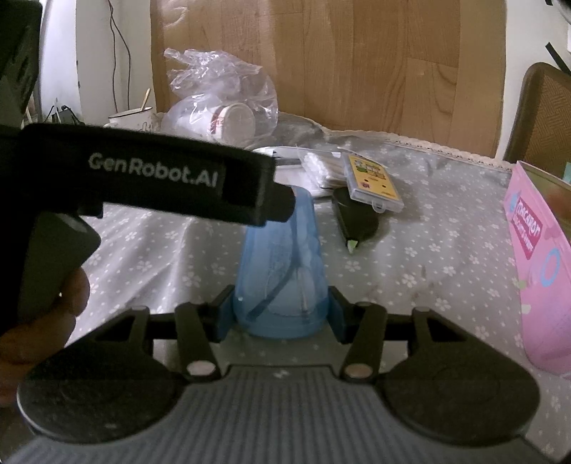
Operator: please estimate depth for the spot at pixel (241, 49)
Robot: The camera's distance to the spot at pixel (241, 49) comes out to 39.9 centimeters.
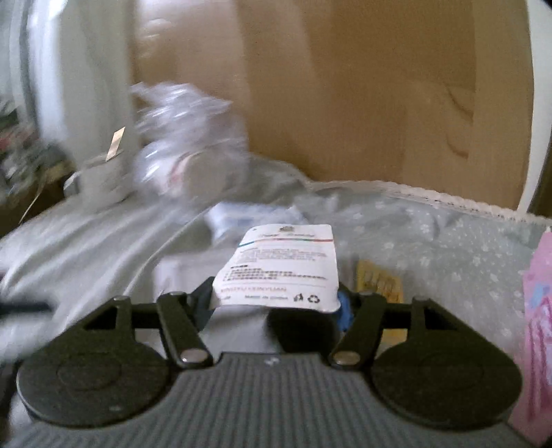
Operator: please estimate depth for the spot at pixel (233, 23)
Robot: The camera's distance to the spot at pixel (233, 23) comes out to 28.3 centimeters.
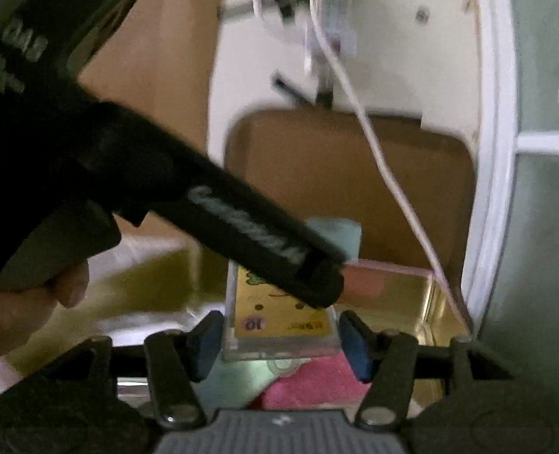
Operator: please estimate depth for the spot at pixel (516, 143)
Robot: The camera's distance to the spot at pixel (516, 143) comes out to 32.9 centimeters.
